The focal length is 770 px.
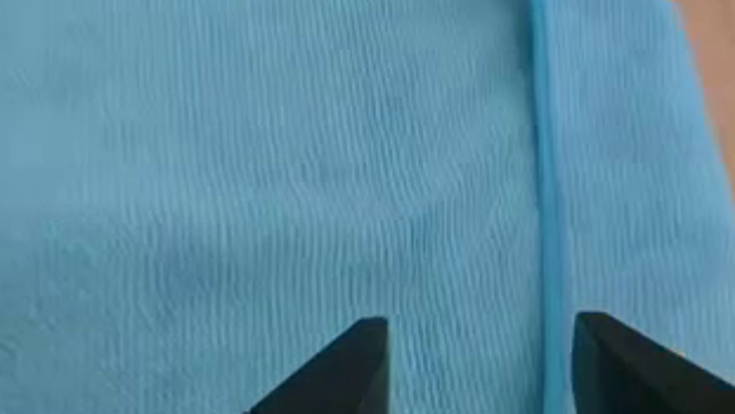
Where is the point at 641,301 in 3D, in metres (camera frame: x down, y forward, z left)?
(0.023, 0.184, -0.067)

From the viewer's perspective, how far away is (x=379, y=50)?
21.7 centimetres

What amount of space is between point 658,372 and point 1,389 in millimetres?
134

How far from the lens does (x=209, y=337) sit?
0.175 metres

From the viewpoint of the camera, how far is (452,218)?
0.198m

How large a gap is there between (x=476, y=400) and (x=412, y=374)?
0.64 inches

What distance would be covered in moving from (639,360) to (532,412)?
9.7cm

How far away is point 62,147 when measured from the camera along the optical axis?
0.616 feet

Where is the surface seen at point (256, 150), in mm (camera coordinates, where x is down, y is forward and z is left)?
(-14, 197, 28)

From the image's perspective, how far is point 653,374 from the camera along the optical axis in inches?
3.23

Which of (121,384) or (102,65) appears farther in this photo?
(102,65)

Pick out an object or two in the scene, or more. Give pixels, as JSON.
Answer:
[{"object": "narrow band", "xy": [540, 140]}]

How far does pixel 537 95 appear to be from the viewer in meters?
0.212

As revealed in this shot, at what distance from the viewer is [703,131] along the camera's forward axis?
7.99 inches

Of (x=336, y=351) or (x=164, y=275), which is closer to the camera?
(x=336, y=351)

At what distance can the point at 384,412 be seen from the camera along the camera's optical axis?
94 millimetres

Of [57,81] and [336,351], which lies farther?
[57,81]

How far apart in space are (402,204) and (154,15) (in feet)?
0.276
